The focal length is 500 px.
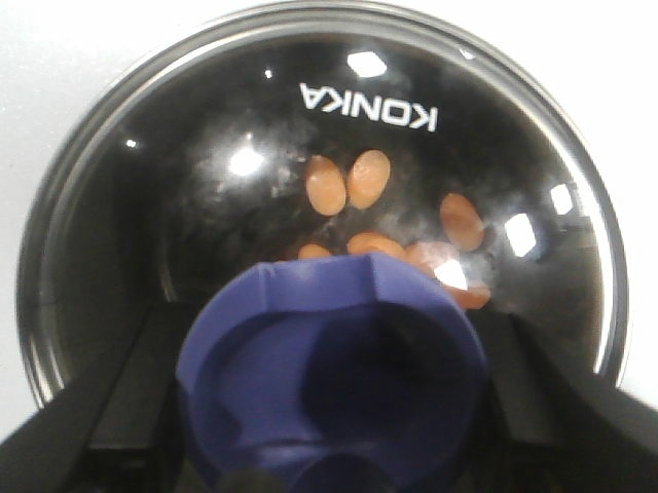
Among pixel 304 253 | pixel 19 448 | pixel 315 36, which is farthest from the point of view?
pixel 304 253

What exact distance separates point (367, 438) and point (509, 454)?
2.4 cm

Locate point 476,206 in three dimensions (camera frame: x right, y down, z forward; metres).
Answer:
(0.061, -0.007, 0.211)

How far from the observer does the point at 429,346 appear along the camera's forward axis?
8.6 centimetres

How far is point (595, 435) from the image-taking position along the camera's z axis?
7.2 cm

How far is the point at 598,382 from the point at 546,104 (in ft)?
0.266

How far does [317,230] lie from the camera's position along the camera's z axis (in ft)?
0.761

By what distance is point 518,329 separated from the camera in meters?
0.098

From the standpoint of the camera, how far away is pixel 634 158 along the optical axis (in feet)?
0.749

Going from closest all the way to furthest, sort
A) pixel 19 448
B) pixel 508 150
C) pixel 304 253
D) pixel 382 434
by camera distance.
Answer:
pixel 19 448 → pixel 382 434 → pixel 508 150 → pixel 304 253

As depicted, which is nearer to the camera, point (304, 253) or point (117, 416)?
point (117, 416)

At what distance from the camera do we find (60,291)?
0.486 feet

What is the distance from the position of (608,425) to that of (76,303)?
0.143m

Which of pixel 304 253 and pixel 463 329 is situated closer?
pixel 463 329

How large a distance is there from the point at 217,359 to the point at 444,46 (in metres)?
0.098

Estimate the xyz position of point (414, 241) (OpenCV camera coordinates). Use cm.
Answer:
(3.9, 0.8, 23.0)

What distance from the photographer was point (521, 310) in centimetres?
19.6

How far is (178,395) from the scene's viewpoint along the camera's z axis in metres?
0.085

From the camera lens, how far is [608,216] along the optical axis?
0.140 m

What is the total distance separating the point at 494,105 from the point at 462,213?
0.281ft

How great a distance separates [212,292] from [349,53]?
0.483 feet

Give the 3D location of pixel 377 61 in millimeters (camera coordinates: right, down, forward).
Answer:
(13, -46, 141)

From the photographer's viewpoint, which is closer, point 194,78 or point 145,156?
point 194,78
